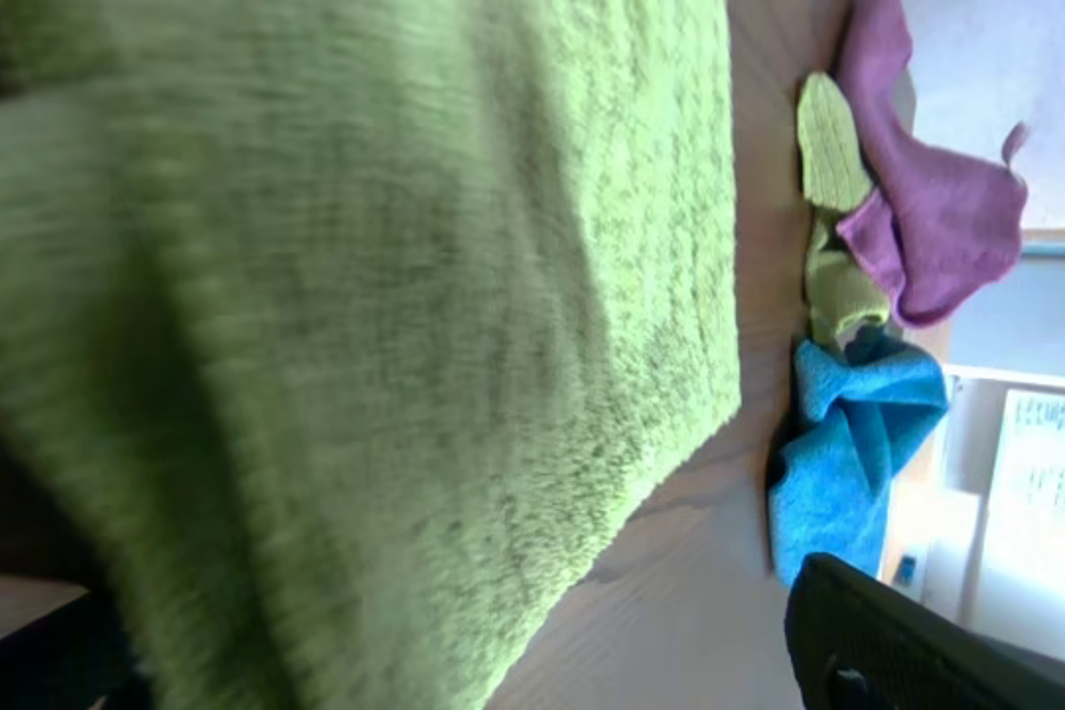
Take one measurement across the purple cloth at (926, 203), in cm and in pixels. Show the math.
True span ≈ 14.7 cm
Opposite edges: (839, 75), (982, 285)
Span in the image = √((982 - 839)² + (285 - 75)²) = 254 px
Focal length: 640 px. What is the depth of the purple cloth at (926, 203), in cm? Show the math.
Depth = focal length · true span / span in the image = 640 · 14.7 / 254 = 37.0 cm
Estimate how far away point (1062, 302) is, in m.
2.069
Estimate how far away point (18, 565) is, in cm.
7.7
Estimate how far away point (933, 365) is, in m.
0.398
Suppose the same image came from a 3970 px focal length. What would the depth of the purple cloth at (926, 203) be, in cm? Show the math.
Depth = focal length · true span / span in the image = 3970 · 14.7 / 254 = 229.8 cm
